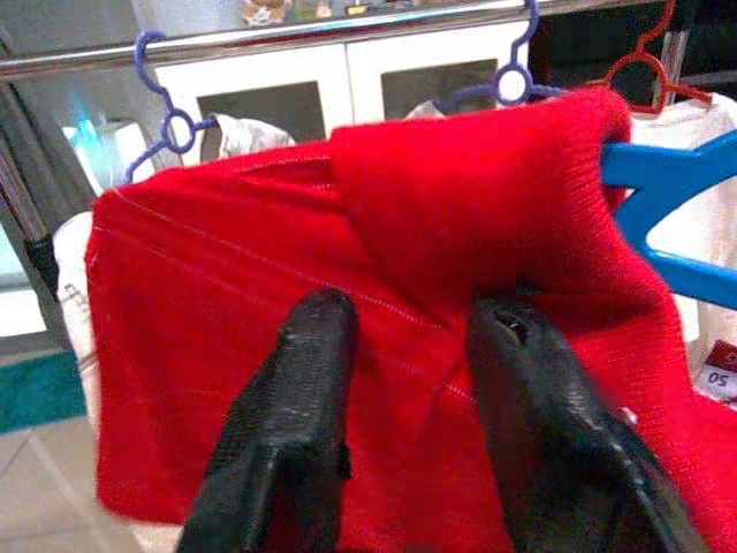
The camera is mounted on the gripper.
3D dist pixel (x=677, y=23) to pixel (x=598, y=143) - 54.7 cm
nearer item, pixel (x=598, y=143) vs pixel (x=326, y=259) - pixel (x=598, y=143)
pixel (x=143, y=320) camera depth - 13.3 cm
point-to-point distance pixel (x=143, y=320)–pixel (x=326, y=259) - 6.2 cm
